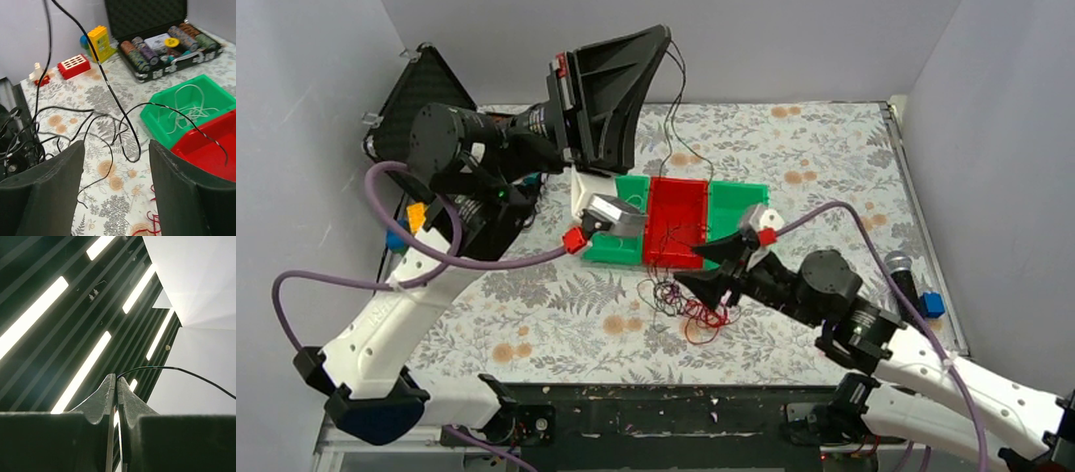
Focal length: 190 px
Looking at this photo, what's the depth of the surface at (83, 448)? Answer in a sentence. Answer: Along the camera's viewing axis, the surface at (83, 448) is 0.03 meters out.
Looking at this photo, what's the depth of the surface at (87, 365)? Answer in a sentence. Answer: Along the camera's viewing axis, the surface at (87, 365) is 2.09 meters out.
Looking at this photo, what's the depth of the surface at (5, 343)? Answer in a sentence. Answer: Along the camera's viewing axis, the surface at (5, 343) is 1.42 meters out.
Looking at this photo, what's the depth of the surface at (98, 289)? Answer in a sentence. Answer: Along the camera's viewing axis, the surface at (98, 289) is 2.13 meters out.
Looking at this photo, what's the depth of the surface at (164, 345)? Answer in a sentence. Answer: Along the camera's viewing axis, the surface at (164, 345) is 3.45 meters out.
